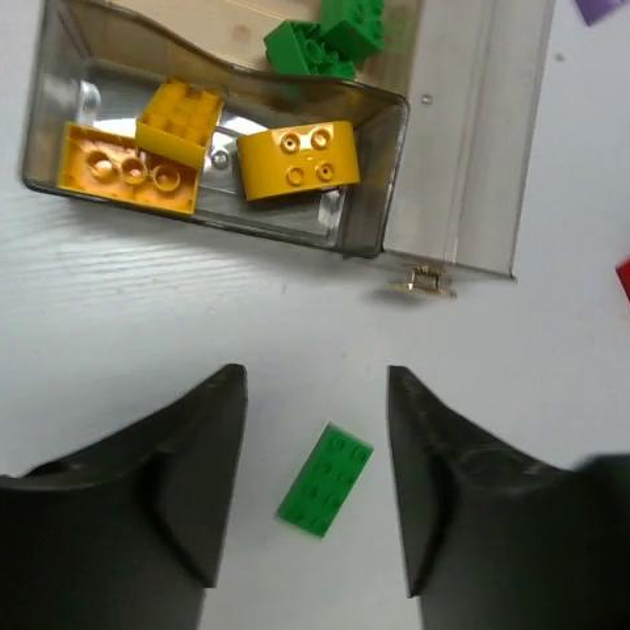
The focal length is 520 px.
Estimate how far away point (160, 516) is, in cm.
7.9
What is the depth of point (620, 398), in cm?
38.4
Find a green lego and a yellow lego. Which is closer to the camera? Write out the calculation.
Green lego: pixel (332, 469), depth ≈ 30.9 cm
Yellow lego: pixel (299, 158), depth ≈ 25.9 cm
Compare the depths: 25.9 < 30.9
Closer: yellow lego
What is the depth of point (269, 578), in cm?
31.0
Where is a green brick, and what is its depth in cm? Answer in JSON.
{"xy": [297, 51], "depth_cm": 26.0}
